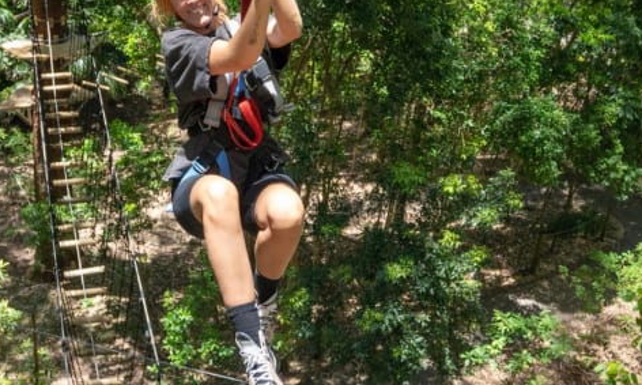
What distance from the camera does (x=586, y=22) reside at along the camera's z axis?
7.40 meters

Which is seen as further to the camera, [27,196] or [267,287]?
[27,196]

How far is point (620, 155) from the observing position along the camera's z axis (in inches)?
295

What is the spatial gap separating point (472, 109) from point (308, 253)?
8.04 feet

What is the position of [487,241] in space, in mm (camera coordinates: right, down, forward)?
(2166, 610, 9893)

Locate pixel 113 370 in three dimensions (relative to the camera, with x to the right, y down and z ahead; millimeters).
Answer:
(-2192, 1854, 7644)

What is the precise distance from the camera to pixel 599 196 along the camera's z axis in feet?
34.7

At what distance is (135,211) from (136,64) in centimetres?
172

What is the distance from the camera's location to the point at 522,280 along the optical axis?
9.20 metres

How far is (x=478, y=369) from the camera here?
7.73 m

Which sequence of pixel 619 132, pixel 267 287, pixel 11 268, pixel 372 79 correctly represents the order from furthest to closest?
pixel 11 268 → pixel 619 132 → pixel 372 79 → pixel 267 287

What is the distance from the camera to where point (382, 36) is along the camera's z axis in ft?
19.6

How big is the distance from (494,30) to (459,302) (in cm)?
251

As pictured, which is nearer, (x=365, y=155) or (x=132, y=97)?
(x=365, y=155)

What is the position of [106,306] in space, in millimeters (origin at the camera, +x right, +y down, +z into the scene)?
(-2442, 1284, 8168)

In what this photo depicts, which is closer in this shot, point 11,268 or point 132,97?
point 11,268

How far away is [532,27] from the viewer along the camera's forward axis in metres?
7.10

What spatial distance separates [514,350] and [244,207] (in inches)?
226

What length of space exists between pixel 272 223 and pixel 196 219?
316 millimetres

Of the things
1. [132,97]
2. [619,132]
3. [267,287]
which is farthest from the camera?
[132,97]

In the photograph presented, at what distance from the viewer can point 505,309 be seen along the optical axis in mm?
8694

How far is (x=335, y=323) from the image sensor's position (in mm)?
7266

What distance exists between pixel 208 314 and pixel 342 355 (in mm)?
1422
